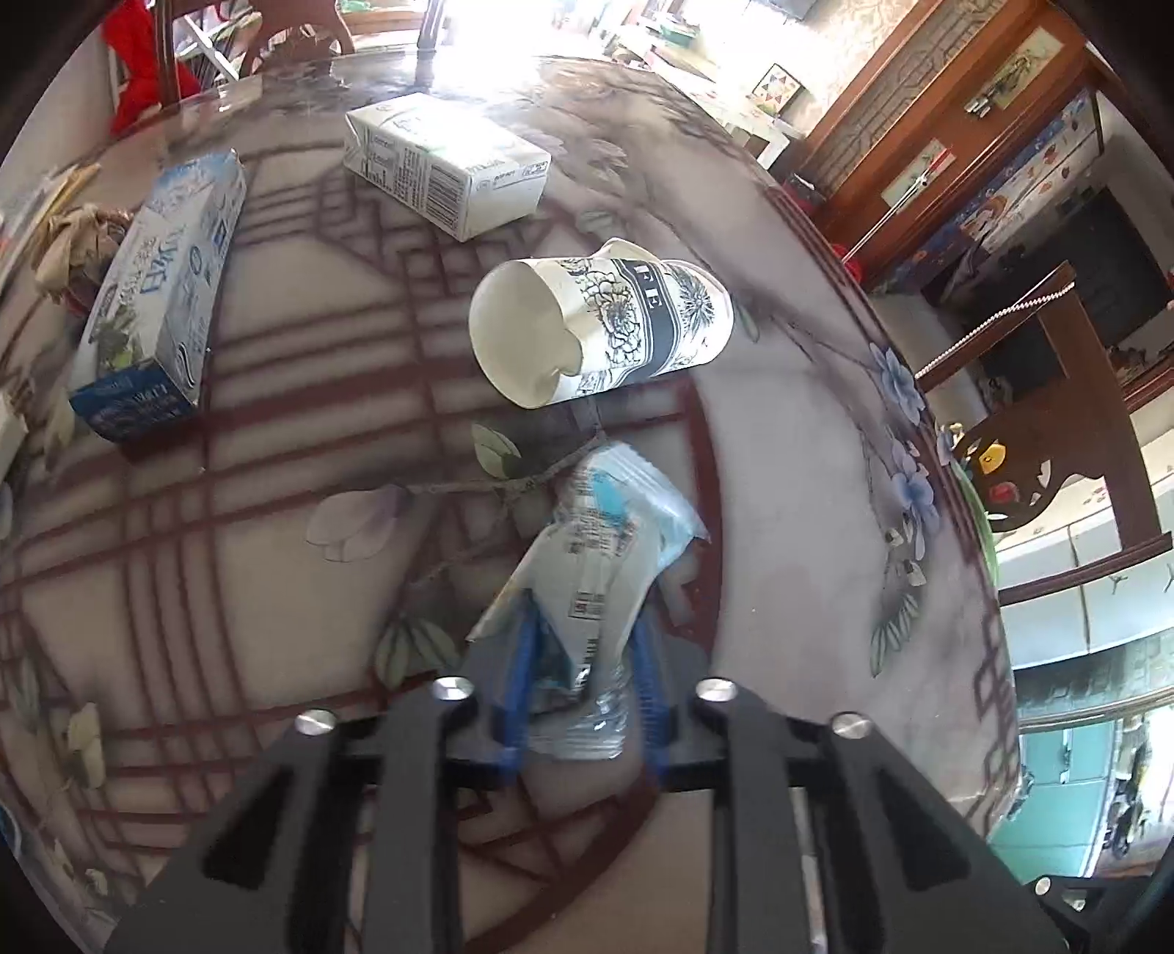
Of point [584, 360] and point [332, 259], point [332, 259] is lower.
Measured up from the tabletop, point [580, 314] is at 44 millimeters.
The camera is 140 millimeters above the tabletop.
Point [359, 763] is 58 millimeters above the tabletop.
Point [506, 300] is 34 millimeters above the tabletop.
